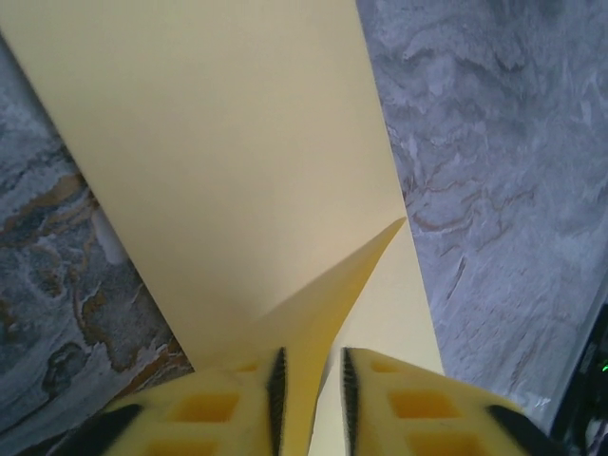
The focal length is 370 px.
### How far from the camera would you say the spot at x=443, y=280 is? Roughly is fine.
7 in.

### I'd like the distance from the camera to the spot at x=542, y=29. Roughly is fine.
9 in.

### Estimate the camera's range to the spot at x=195, y=144. Roughly is fine.
3 in.

### Is the spot at x=296, y=369 nearer to the camera than the spot at x=557, y=370, or the other way round?
The spot at x=296, y=369.

### What margin of depth does the spot at x=325, y=329 have over the spot at x=453, y=403? Roughly is fine.
2 in.

